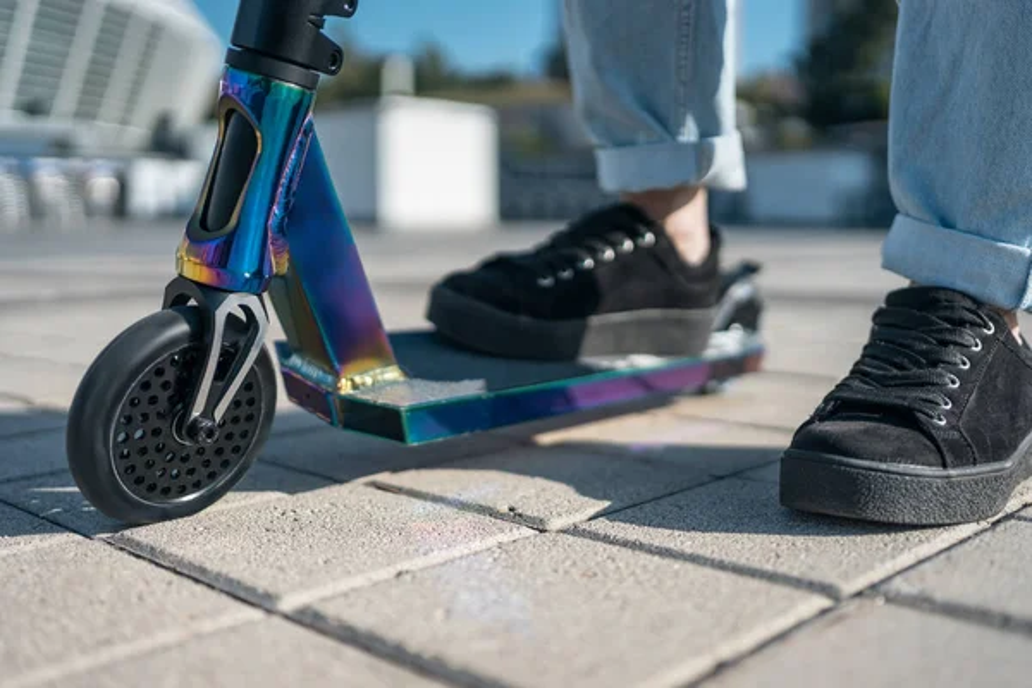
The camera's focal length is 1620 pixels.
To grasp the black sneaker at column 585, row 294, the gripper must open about 11cm.
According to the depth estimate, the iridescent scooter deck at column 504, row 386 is 129cm from the camera.
